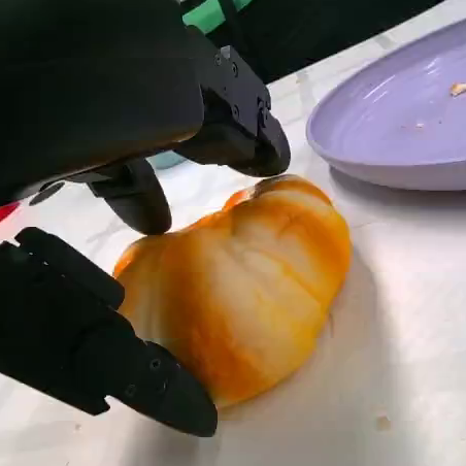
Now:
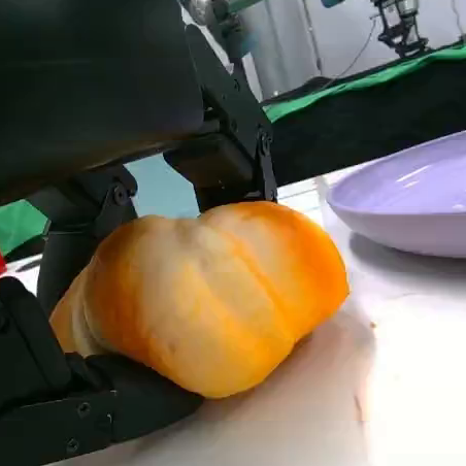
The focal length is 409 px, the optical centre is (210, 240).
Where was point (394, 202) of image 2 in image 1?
[365, 120]
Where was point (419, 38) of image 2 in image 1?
out of view
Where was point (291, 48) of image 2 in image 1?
out of view
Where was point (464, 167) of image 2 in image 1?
[430, 72]
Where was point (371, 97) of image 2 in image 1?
out of view
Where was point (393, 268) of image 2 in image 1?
[360, 199]
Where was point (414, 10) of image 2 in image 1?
out of view
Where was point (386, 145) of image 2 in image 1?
[369, 11]
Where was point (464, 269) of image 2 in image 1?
[413, 200]
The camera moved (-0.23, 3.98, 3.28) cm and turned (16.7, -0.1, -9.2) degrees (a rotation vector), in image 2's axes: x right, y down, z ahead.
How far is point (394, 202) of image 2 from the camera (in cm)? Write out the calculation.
Match in image 1: (365, 120)
Lens distortion: small
Corrected for the turn = (365, 120) rotated by (-16.7, 0.1, 9.2) degrees = (368, 267)
Disparity in y = 267 - 202 = 65 px
Pixels from centre = 267 - 240 = 27 px
Depth = (focal length × move down - pixels from centre × move ahead) / disparity = (409 × 3.98 - 27 × 3.28) / 65 = (1627.82 - 88.56) / 65 = 1539.26 / 65 = 23.7 cm
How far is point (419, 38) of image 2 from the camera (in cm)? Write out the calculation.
Match in image 1: out of view, so can't triangulate
Depth by eye ≈ 116.9 cm
